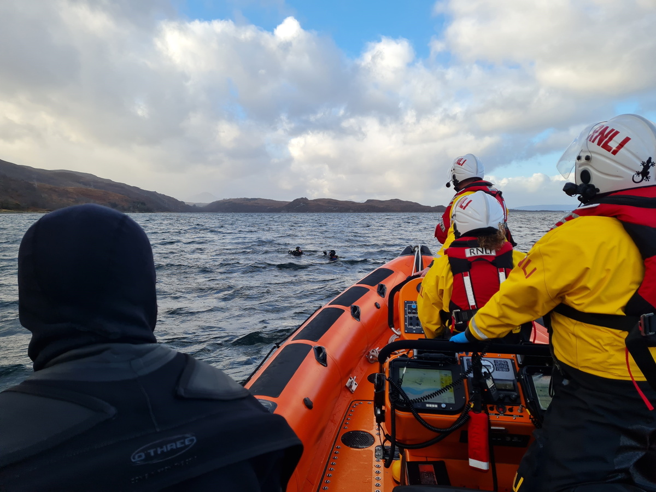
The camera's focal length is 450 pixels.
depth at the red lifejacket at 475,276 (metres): 2.1
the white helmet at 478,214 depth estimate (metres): 2.2
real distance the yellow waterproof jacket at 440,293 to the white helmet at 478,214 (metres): 0.4
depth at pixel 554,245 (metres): 1.3
